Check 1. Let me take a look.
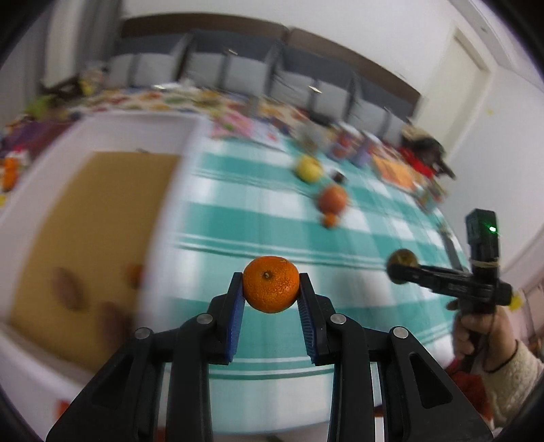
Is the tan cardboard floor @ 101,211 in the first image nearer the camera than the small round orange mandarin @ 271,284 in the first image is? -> No.
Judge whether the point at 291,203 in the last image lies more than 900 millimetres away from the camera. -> No.
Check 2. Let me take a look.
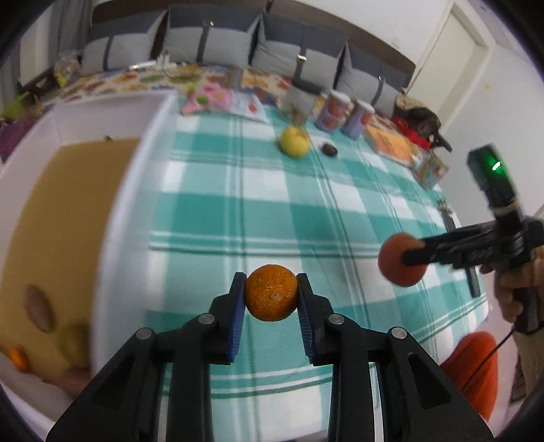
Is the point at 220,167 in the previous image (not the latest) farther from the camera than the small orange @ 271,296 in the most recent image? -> Yes.
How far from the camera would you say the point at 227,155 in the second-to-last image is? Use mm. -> Roughly 488 millimetres.
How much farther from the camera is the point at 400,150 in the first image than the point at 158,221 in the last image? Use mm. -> 1114 millimetres.
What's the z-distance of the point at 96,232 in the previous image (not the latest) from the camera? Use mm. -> Roughly 253 millimetres.
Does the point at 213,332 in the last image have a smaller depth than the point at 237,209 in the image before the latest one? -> Yes.
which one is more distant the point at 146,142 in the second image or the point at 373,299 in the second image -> The point at 373,299 in the second image.
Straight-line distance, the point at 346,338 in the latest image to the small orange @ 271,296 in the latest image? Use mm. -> Roughly 47 millimetres.
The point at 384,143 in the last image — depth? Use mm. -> Roughly 599 millimetres.
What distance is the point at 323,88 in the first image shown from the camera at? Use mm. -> Roughly 1143 millimetres.
